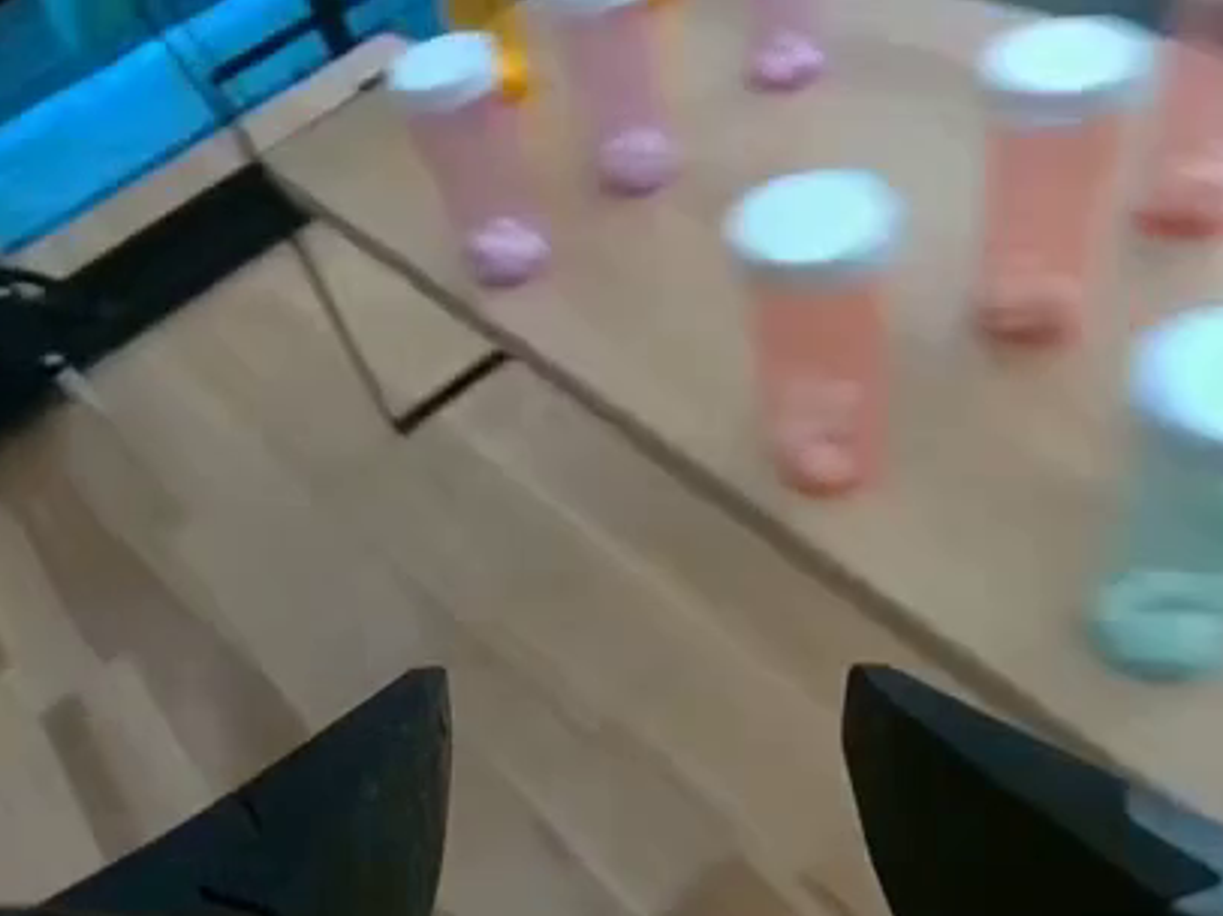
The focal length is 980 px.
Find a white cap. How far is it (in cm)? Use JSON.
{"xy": [814, 221], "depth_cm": 16.6}
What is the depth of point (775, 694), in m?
0.345
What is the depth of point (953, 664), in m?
0.182
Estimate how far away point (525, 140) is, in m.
0.327
